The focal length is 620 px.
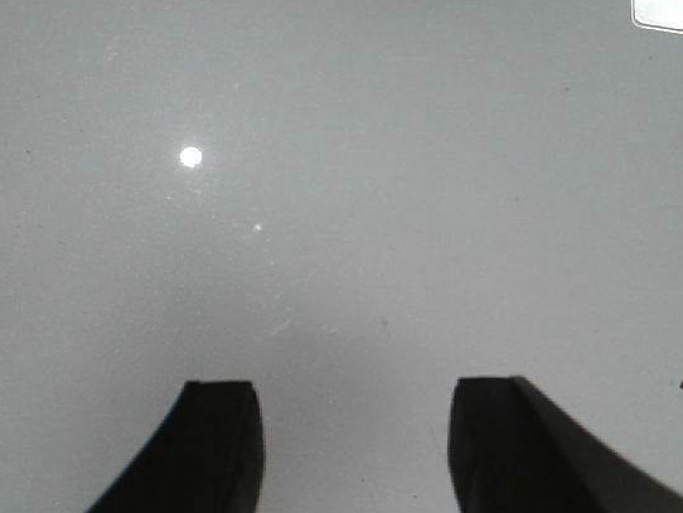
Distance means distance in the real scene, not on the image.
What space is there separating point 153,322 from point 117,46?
176 mm

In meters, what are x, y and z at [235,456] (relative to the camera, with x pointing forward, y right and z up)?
(0.089, -0.015, -0.029)

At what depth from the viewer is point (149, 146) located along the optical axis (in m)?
0.35

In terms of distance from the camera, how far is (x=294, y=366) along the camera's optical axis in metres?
0.31

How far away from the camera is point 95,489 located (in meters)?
0.28

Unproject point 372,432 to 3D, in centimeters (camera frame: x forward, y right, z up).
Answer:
(29.8, 1.5, -8.5)

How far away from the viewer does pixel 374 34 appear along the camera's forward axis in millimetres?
392

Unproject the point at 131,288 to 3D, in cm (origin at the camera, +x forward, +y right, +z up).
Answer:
(31.9, -10.8, -1.6)

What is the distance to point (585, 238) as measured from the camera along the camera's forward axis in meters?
0.34

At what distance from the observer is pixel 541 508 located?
8.0 cm

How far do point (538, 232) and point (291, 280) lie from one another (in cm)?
13.9

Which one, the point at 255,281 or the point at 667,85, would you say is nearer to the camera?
the point at 255,281

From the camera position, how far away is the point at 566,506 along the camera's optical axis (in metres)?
0.08

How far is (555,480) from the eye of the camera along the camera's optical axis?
8.2 centimetres

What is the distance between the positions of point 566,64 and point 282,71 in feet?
0.58

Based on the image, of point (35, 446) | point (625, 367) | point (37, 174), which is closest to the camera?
point (35, 446)

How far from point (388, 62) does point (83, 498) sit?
0.29 metres

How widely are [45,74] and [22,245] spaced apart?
0.11 m

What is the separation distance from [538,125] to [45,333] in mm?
295

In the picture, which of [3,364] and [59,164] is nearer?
[3,364]

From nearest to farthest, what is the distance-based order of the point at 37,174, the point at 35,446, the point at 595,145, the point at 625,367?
1. the point at 35,446
2. the point at 625,367
3. the point at 37,174
4. the point at 595,145

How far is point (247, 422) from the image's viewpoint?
9.9 cm

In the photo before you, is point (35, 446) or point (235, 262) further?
point (235, 262)
